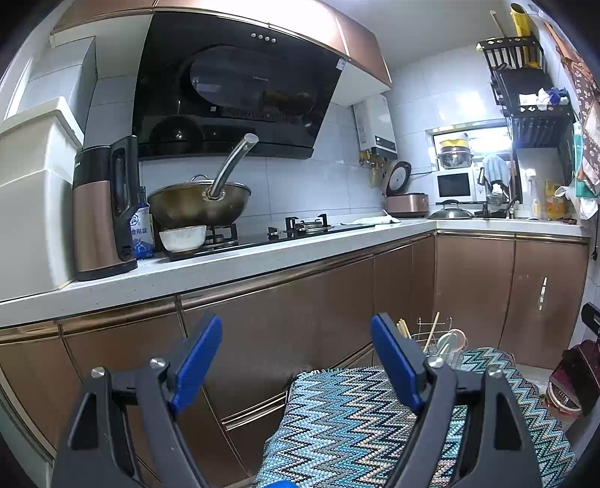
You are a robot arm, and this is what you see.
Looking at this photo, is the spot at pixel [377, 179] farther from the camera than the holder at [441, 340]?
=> Yep.
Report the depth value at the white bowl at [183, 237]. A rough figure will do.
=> The image puts the white bowl at [183, 237] at a depth of 44 cm.
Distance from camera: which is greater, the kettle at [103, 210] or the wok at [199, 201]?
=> In this photo, of the kettle at [103, 210] and the wok at [199, 201], the more distant one is the wok.
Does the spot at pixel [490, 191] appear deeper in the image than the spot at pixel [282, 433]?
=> Yep.
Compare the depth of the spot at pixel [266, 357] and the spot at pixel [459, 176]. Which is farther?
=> Of the spot at pixel [266, 357] and the spot at pixel [459, 176], the camera is farther from the spot at pixel [459, 176].
